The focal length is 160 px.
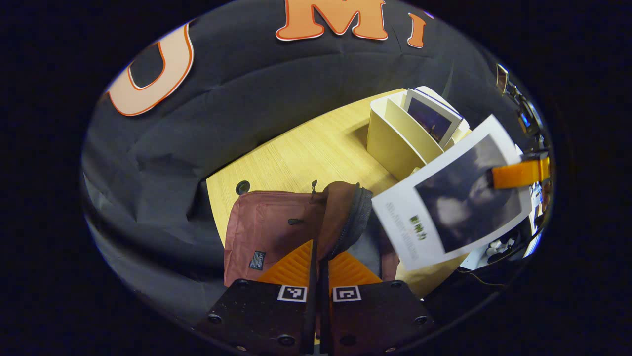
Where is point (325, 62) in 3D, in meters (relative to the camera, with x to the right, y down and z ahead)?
(0.030, -0.379, 0.322)

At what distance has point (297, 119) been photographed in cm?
51.4

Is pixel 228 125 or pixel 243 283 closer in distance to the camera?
pixel 243 283

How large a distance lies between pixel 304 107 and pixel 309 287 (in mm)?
531

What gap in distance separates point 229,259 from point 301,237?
0.174 metres

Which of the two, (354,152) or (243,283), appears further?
(354,152)

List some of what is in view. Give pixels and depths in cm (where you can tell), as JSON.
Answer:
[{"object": "bookshelf", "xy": [390, 139], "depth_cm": 34.1}, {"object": "wooden table", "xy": [305, 154], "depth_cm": 50.1}, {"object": "white-covered book", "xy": [451, 198]}, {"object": "maroon schoolbag", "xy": [269, 225], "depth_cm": 31.1}]

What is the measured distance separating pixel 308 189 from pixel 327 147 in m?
0.177

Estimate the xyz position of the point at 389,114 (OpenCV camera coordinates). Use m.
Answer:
(0.216, -0.220, 0.381)

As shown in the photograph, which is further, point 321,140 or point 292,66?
point 321,140

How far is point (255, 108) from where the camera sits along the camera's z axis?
37.3 centimetres

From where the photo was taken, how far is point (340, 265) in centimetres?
10.0

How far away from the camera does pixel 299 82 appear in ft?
1.187

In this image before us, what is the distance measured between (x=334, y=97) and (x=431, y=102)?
0.341 meters

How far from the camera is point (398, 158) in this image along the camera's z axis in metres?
0.360

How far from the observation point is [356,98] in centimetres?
55.4

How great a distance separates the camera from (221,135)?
38.8cm

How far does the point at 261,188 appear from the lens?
1.505ft
